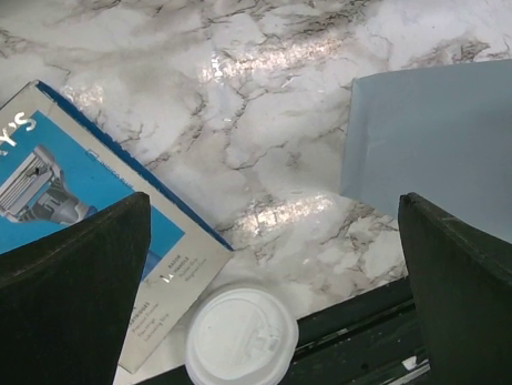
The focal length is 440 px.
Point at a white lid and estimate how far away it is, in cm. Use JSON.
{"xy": [242, 334], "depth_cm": 36.1}
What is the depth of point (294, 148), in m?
0.39
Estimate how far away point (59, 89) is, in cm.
32.1
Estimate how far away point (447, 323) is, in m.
0.10
